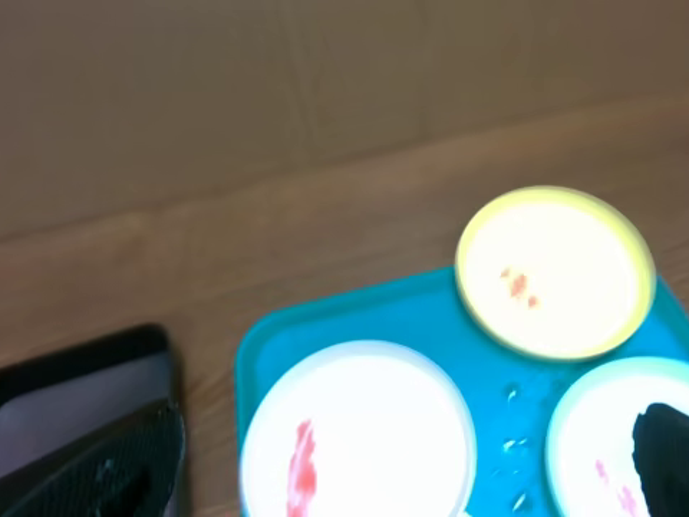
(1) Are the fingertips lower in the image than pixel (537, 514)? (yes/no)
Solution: no
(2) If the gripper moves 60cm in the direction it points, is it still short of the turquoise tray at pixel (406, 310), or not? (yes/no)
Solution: no
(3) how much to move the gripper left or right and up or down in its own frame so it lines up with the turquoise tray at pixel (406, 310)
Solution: left 0.4cm, then down 17.9cm
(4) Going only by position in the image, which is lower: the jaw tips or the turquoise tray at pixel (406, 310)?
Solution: the jaw tips
